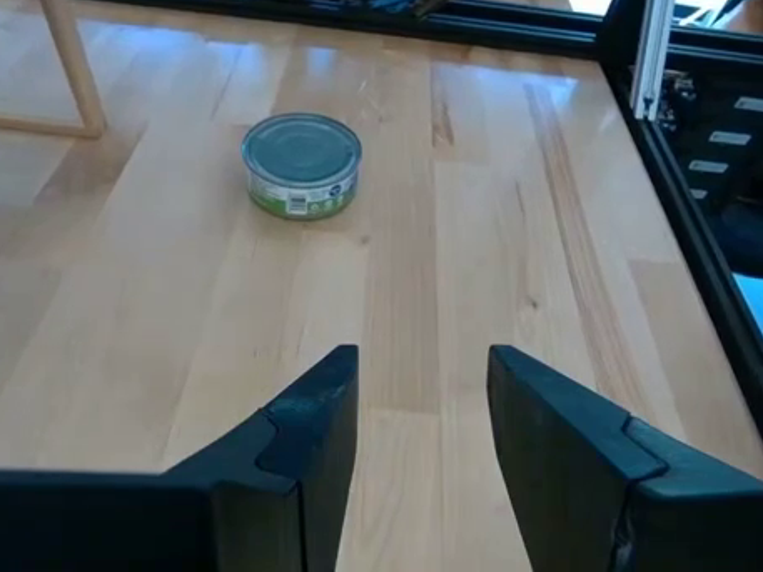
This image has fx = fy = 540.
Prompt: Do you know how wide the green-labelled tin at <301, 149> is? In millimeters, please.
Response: ~75 mm.

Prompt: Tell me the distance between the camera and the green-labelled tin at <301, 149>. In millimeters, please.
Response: ~381 mm.

